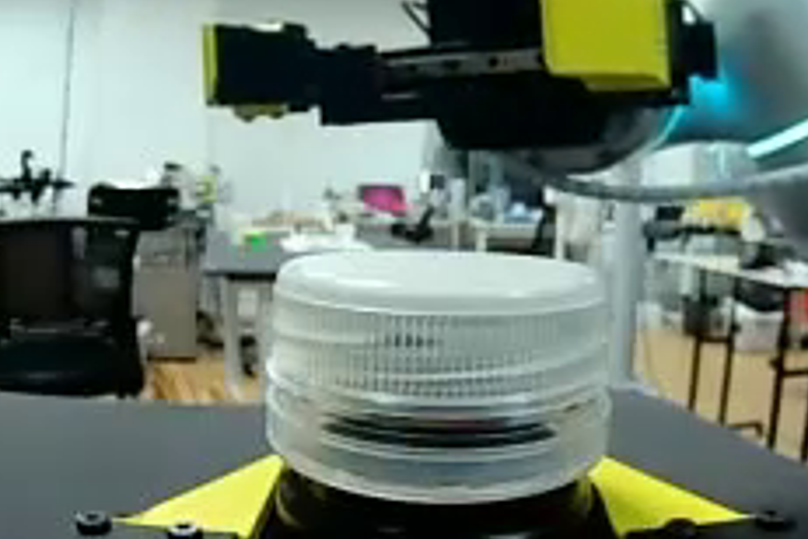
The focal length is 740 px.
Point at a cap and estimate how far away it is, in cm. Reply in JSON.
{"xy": [435, 376], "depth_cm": 7.8}
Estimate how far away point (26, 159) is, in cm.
404.9
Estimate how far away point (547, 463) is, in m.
0.079
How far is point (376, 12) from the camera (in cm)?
472.3
